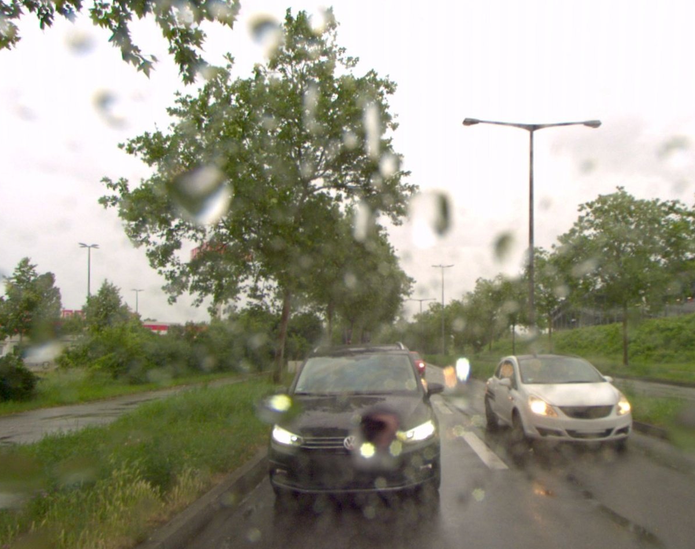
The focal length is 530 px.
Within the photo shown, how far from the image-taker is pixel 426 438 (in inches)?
202

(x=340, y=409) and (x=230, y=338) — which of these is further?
(x=230, y=338)

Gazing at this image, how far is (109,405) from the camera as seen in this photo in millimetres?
16563

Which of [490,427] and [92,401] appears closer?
[490,427]

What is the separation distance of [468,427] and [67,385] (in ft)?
48.0

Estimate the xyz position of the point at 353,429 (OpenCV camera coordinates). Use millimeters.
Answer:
(65, 1534, 5060)

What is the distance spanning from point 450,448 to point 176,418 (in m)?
5.88

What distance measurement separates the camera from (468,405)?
14487 mm

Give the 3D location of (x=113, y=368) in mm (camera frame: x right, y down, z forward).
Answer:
(-9621, 4006, 22496)

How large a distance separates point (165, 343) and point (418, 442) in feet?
78.3

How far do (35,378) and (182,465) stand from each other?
39.4ft

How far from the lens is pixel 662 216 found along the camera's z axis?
29.3m

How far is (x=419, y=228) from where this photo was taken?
18.2 m

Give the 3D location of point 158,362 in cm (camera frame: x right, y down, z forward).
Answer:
(-910, 440, 2617)

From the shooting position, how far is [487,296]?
243 ft

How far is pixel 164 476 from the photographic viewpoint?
5.25 m

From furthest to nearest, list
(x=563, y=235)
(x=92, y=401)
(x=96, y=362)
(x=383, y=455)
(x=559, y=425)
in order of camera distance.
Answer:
(x=563, y=235)
(x=96, y=362)
(x=92, y=401)
(x=559, y=425)
(x=383, y=455)

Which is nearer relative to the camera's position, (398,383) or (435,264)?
(398,383)

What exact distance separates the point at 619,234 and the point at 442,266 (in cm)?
2573

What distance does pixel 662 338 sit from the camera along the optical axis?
5132 centimetres

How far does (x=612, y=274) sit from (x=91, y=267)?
1901 inches

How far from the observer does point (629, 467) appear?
21.7ft

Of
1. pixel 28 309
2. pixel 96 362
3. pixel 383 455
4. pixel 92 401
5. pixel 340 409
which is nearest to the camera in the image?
pixel 383 455
